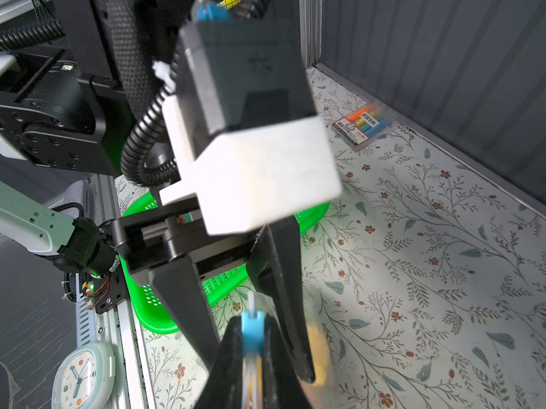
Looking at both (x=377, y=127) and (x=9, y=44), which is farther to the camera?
(x=377, y=127)

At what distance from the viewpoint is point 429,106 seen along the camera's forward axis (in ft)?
1.796

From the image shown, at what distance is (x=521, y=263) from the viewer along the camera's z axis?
0.400m

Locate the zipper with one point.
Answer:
[251,300]

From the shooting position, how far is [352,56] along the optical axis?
25.83 inches

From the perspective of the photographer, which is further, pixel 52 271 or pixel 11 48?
pixel 52 271

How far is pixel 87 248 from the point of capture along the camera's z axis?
1.350ft

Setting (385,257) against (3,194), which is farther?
(385,257)

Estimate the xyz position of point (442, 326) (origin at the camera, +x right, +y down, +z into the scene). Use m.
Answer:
(0.252, 0.171, 0.371)

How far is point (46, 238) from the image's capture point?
349 millimetres

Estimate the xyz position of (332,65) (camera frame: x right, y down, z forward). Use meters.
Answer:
(0.186, -0.417, 0.744)

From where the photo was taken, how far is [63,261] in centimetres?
38.7

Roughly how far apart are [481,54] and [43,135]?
0.613 metres

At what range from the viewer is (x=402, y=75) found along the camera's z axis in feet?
1.847

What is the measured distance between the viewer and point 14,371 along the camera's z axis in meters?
0.416

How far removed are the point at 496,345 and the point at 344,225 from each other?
254 millimetres

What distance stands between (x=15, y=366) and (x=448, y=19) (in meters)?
1.026

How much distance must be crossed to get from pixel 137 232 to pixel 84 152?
83mm
